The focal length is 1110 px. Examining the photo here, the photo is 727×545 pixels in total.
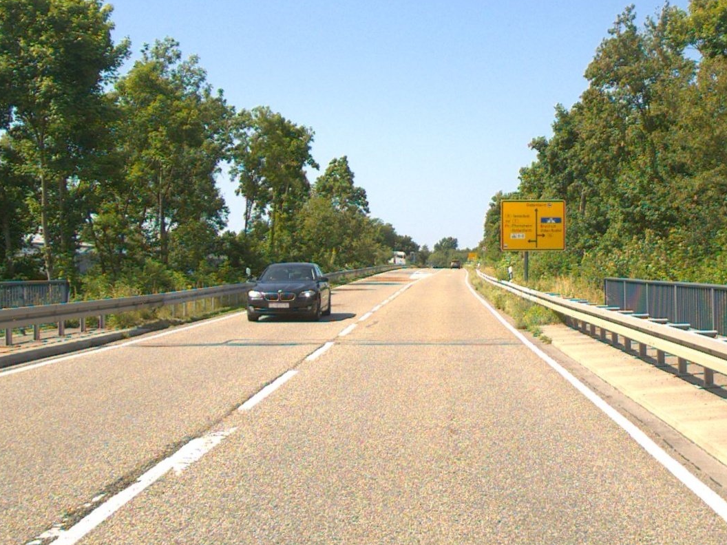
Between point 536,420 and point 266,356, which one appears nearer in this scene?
point 536,420

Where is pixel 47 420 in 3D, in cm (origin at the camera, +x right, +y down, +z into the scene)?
(-289, 129, 1054)

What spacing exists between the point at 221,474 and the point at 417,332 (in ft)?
51.5

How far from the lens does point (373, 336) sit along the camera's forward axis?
22.2 meters

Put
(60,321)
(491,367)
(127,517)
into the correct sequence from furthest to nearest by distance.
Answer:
(60,321) > (491,367) > (127,517)

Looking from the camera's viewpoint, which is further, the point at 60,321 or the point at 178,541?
the point at 60,321

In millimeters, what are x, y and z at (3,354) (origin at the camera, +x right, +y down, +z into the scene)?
(-5331, 1164, 17116)

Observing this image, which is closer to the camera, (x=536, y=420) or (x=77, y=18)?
(x=536, y=420)

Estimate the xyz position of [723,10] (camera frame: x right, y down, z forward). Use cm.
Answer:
(1569, -1091, 4729)

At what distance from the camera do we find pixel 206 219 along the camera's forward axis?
6158 cm

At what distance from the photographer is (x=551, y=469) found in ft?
25.8

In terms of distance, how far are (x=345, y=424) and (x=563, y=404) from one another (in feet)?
8.47

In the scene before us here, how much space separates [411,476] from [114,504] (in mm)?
1995

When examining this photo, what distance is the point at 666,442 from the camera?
899cm

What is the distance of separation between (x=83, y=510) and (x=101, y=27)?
3290 cm

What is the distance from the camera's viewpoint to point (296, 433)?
31.5 ft

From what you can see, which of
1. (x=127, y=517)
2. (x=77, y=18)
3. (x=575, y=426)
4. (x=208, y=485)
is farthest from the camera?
(x=77, y=18)

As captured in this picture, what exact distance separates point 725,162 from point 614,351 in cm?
1896

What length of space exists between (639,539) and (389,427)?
4161 millimetres

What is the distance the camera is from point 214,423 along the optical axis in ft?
33.6

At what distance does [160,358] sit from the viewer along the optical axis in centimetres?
1720

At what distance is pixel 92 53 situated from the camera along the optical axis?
36.8 meters

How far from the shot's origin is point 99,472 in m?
7.98
